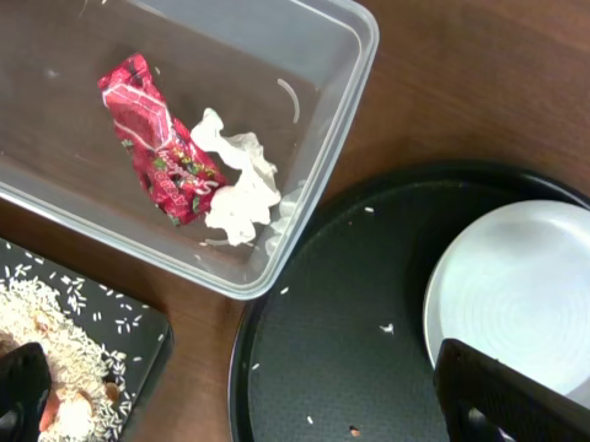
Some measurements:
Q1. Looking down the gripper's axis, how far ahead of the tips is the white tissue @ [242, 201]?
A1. about 0.199 m

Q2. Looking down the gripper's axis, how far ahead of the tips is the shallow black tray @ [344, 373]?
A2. about 0.162 m

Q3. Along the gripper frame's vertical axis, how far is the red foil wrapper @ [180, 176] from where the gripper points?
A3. 0.033 m down

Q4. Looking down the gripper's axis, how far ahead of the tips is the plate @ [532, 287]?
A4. about 0.198 m

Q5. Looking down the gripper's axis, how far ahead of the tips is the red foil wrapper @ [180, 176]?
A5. about 0.226 m

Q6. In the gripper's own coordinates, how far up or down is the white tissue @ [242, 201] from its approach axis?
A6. 0.044 m down

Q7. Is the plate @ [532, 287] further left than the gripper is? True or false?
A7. false

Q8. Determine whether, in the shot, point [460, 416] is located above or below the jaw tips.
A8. below

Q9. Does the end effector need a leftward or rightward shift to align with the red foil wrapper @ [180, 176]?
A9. left

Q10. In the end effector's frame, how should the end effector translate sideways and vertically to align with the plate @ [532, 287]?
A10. 0.237 m right / 0.120 m down

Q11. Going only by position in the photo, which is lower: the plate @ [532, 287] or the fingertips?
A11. the fingertips

